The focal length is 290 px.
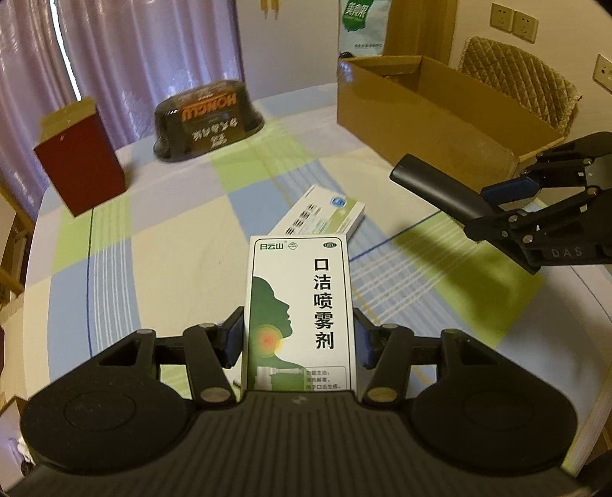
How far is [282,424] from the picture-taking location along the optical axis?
0.051 metres

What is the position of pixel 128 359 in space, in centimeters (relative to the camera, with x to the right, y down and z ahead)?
(-5.6, 3.7, 7.5)

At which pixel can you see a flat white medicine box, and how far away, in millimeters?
(321, 214), 309 millimeters

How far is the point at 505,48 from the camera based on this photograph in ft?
1.714

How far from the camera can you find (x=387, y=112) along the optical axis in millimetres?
355

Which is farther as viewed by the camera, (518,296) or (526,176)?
(518,296)

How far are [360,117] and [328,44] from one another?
0.394 metres

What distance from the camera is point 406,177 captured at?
216 millimetres

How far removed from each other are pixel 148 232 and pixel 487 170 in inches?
16.13

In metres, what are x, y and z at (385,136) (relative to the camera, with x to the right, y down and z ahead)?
(0.126, -0.159, 0.387)

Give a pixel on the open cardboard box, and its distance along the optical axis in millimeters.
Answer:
(421, 115), 300 millimeters

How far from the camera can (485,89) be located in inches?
14.11

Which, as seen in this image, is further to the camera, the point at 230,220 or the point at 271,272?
the point at 230,220

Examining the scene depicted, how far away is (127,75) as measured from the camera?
0.958 meters

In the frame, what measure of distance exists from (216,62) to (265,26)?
397 mm

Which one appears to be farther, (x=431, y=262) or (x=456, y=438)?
(x=431, y=262)

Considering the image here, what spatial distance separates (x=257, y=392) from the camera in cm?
6.1

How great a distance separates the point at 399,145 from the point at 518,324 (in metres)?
0.280

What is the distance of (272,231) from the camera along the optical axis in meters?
0.297

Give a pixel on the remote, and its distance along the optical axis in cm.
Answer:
[436, 187], 20.7 cm
